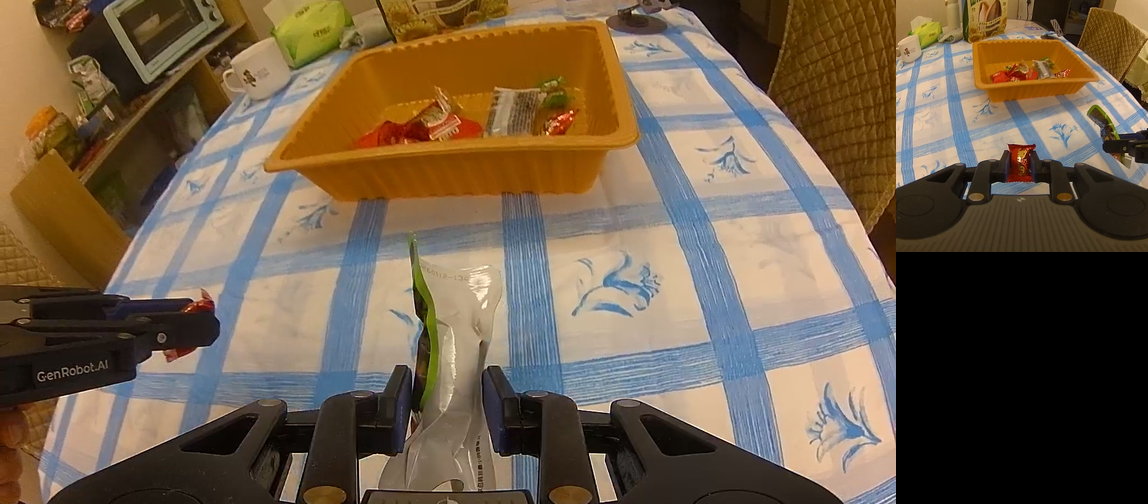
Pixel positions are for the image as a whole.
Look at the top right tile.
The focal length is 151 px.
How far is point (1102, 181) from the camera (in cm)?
7.2
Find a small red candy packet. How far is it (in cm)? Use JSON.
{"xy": [1020, 162], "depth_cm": 13.7}
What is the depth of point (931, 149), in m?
0.233
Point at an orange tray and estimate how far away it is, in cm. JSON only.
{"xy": [1024, 91], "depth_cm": 30.2}
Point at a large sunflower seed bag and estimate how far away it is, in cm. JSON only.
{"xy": [986, 13], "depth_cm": 45.9}
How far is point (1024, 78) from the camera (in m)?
0.346
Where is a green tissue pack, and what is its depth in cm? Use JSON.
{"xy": [927, 32], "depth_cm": 46.2}
